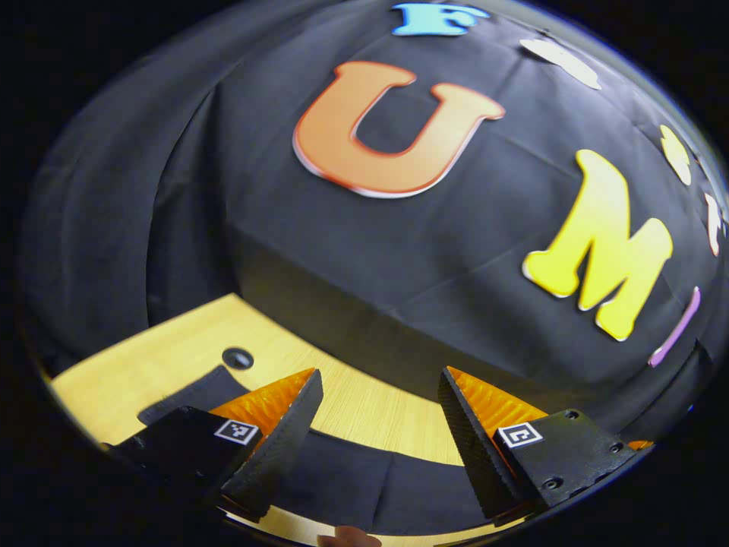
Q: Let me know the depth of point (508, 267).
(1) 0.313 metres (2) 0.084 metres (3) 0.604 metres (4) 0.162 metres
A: (1) 0.313 metres
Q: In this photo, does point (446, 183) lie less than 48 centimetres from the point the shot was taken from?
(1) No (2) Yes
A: (2) Yes
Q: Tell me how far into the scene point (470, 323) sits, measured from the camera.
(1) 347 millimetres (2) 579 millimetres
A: (1) 347 millimetres
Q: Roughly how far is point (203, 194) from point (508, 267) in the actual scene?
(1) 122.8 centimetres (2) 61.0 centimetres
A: (2) 61.0 centimetres
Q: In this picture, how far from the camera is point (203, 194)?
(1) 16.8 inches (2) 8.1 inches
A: (1) 16.8 inches
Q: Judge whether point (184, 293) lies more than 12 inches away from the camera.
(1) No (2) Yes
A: (2) Yes
